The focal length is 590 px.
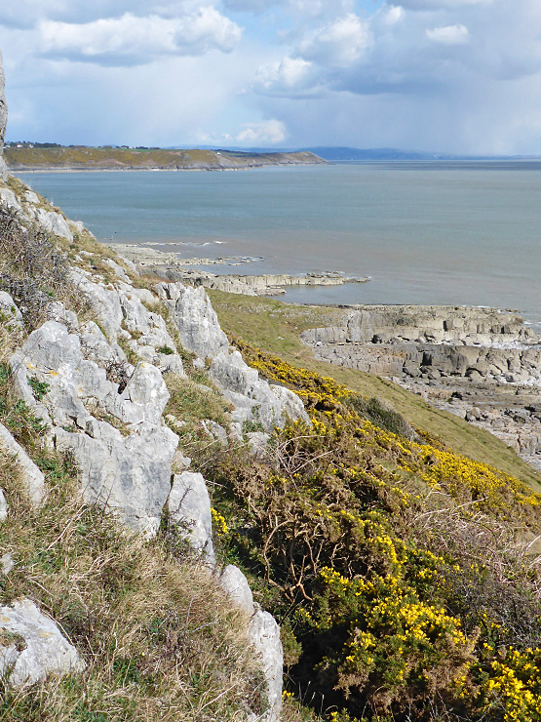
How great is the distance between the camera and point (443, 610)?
6.32 meters

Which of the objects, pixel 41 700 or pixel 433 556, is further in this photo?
pixel 433 556

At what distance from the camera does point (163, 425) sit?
7.56 m

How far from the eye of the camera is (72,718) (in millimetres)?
3521

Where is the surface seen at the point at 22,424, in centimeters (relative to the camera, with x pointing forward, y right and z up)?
(602, -256, -66)

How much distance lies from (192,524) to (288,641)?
1653 millimetres

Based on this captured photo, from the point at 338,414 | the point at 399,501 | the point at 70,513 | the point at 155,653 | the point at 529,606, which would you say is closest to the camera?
the point at 155,653

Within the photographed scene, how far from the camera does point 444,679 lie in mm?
5523

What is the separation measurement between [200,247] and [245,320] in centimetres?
3622

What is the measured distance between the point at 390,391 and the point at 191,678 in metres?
21.1

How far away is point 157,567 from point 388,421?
11586mm

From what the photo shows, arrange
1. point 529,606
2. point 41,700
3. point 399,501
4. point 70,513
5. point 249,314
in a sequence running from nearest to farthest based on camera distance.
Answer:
point 41,700 < point 70,513 < point 529,606 < point 399,501 < point 249,314

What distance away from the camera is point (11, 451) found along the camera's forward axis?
17.3ft

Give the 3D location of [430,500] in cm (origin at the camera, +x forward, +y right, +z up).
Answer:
(958, 257, -224)

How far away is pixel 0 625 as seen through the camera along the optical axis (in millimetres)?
3771

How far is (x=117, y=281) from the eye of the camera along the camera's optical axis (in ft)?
48.1

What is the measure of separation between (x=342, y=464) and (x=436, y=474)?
362 cm

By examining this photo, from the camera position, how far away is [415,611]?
6160mm

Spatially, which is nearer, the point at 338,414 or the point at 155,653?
the point at 155,653

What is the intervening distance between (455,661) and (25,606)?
4.04 meters

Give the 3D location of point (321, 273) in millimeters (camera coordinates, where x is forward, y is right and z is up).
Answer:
(54077, 4563, 7889)

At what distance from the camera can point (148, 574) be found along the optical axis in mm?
5133

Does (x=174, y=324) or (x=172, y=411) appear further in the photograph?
(x=174, y=324)
